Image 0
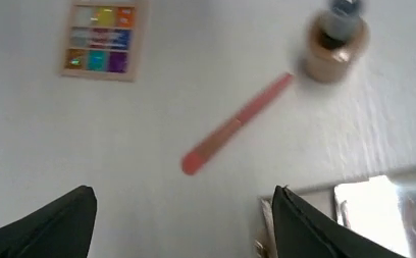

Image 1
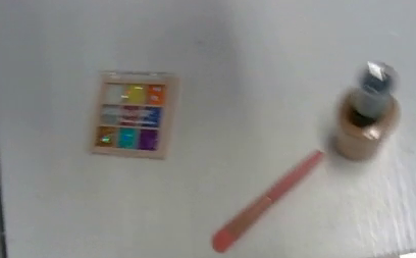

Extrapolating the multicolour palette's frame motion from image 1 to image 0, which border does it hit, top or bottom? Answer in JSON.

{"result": "top"}

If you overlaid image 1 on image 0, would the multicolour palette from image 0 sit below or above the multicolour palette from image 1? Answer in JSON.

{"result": "above"}

